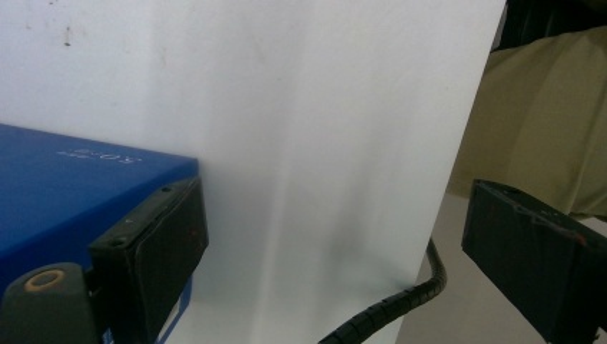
### Out of the spot at pixel (65,217) and the spot at pixel (384,115), which one is the farther away?
the spot at pixel (384,115)

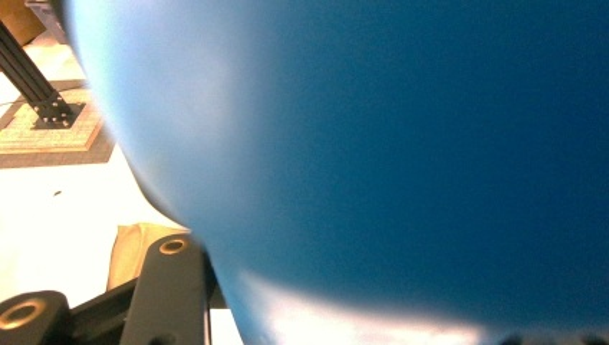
### Out of the spot at pixel (112,154) and the spot at pixel (33,268), which one is the farther away?
the spot at pixel (112,154)

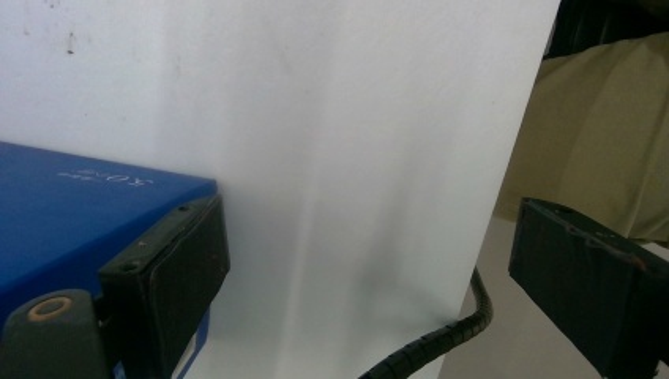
### Out of the spot at pixel (570,153) and the spot at pixel (482,176), which one is the farther away?
the spot at pixel (570,153)

